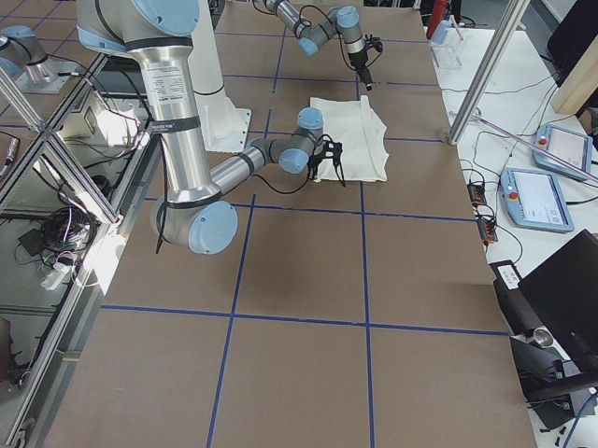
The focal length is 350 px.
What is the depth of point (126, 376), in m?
0.924
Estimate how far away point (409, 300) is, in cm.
104.7
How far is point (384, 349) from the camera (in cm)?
96.2
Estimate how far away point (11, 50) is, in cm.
147.5
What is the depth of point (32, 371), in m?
1.582
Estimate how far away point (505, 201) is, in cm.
137.6
